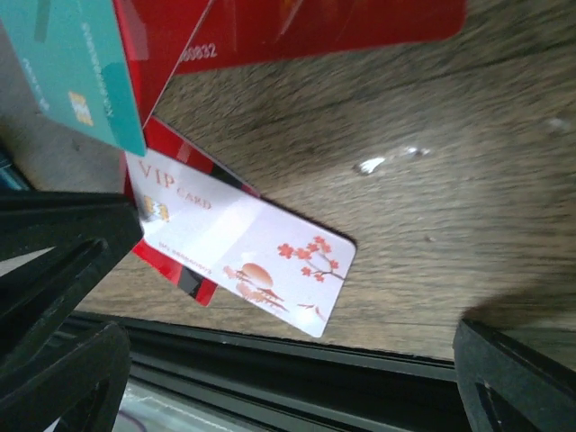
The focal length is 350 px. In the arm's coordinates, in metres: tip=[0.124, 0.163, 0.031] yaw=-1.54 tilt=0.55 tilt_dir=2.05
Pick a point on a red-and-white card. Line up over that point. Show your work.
Red-and-white card: at (268, 256)
Going straight down, the gripper lands at: (327, 285)
Error right in the picture: about -0.022 m
Error up in the picture: about 0.003 m
Picture right, in the arm's axes = (cos(yaw), sin(yaw)) = (cos(-1.54), sin(-1.54)) = (0.031, -1.000)
Picture up, in the arm's axes = (-sin(yaw), cos(yaw)) = (1.000, 0.031)
Move = error right * picture right + error up * picture up = -0.022 * (0.031, -1.000) + 0.003 * (1.000, 0.031) = (0.002, 0.022) m
Goal = tip + move = (0.124, 0.163) + (0.002, 0.022) = (0.126, 0.185) m
Distance to move = sqrt(0.002^2 + 0.022^2) = 0.022 m
Lined up to begin with (within 0.02 m)? 0.022 >= 0.02, so no
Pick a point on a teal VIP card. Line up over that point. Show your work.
Teal VIP card: at (67, 40)
Going straight down, the gripper lands at: (327, 285)
Error right in the picture: about -0.087 m
Error up in the picture: about 0.064 m
Picture right, in the arm's axes = (cos(yaw), sin(yaw)) = (cos(-1.54), sin(-1.54)) = (0.031, -1.000)
Picture up, in the arm's axes = (-sin(yaw), cos(yaw)) = (1.000, 0.031)
Move = error right * picture right + error up * picture up = -0.087 * (0.031, -1.000) + 0.064 * (1.000, 0.031) = (0.061, 0.089) m
Goal = tip + move = (0.124, 0.163) + (0.061, 0.089) = (0.185, 0.252) m
Distance to move = sqrt(0.061^2 + 0.089^2) = 0.108 m
Lined up to begin with (within 0.02 m)? 0.108 >= 0.02, so no
